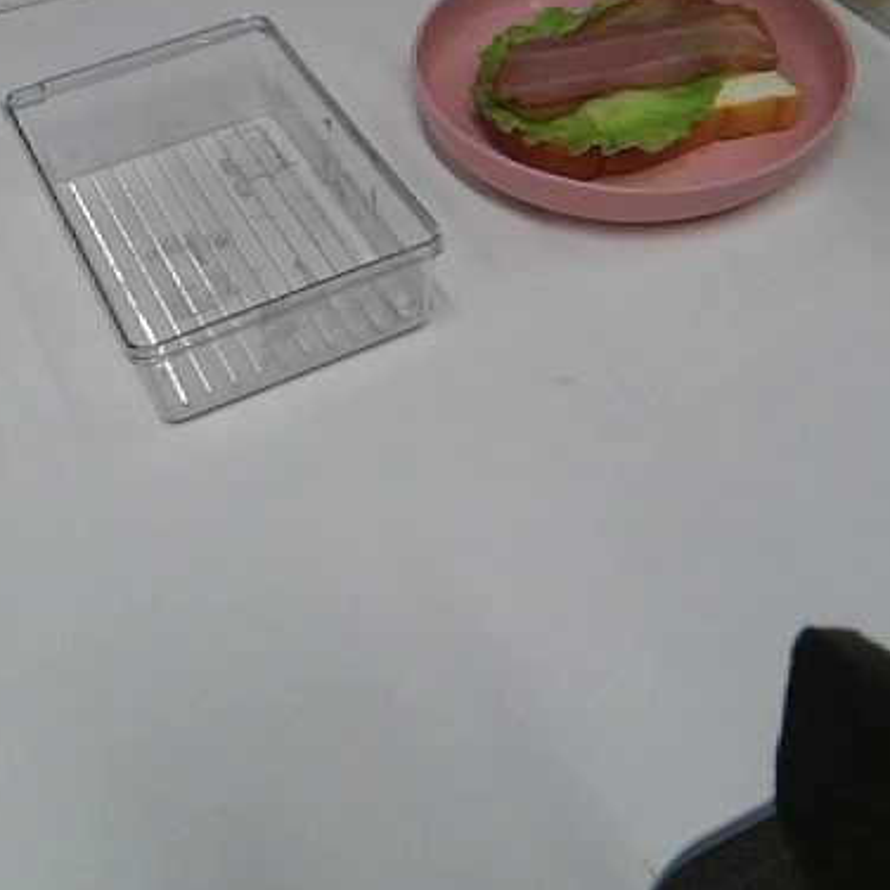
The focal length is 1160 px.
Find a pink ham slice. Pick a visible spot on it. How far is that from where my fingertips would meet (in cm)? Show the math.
Where the fingertips would meet: pixel (373, 717), depth ≈ 12.1 cm
Pink ham slice: pixel (666, 36), depth ≈ 55.8 cm
Ahead = object depth - fingertip depth = 55.8 - 12.1 = 43.7 cm
Right of the fingertips ≈ 13.9 cm
Down from the fingertips ≈ -20.9 cm
Distance = √(ahead² + right² + down²) = √(43.7² + 13.9² + (-20.9)²) = 50.4 cm
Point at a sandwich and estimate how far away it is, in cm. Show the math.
Pixel: (623, 84)
Edges: (478, 118), (774, 44)
Span in pixels = √((774 - 478)² + (118 - 44)²) = 305 px
Actual span ≈ 14.6 cm
Depth = focal length × actual span / span in pixels = 1160 × 14.6 / 305 = 55.5 cm
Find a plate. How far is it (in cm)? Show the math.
Pixel: (723, 176)
Edges: (415, 80), (853, 80)
Span in pixels = 853 - 415 = 438 px
Actual span ≈ 20.4 cm
Depth = focal length × actual span / span in pixels = 1160 × 20.4 / 438 = 54.0 cm
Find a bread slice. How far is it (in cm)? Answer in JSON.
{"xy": [753, 100], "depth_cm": 54.6}
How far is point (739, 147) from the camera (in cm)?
55.4
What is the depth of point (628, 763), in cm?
36.8
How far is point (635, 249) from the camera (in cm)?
52.1
